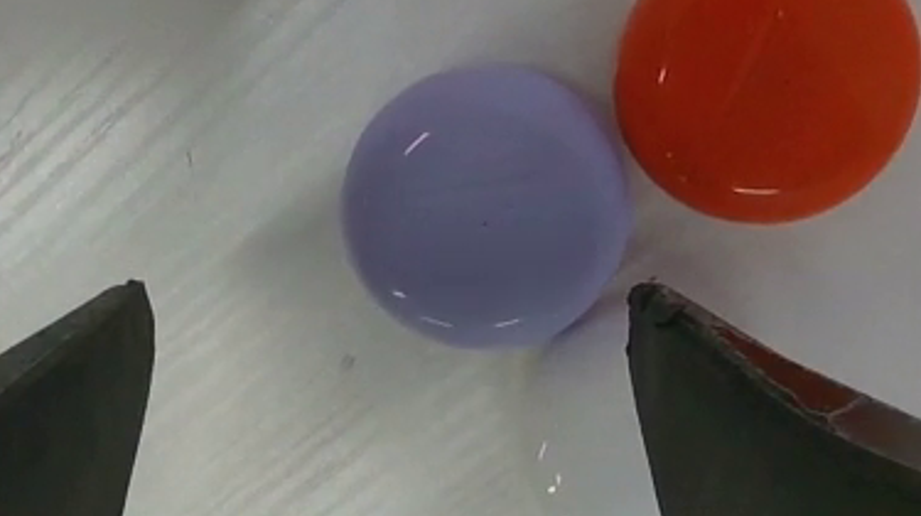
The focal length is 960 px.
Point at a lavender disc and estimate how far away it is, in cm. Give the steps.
Pixel: (487, 205)
Edges: (342, 206), (632, 206)
Span in pixels = 632 - 342 = 290 px
True span ~ 4.8 cm
Distance = focal length * true span / span in pixels = 960 * 4.8 / 290 = 15.9 cm
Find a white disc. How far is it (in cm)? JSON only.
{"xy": [598, 482], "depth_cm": 18.3}
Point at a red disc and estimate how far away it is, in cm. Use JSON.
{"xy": [769, 72], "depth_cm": 14.9}
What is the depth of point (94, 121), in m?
0.175
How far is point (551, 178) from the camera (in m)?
0.156
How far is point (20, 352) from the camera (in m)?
0.113
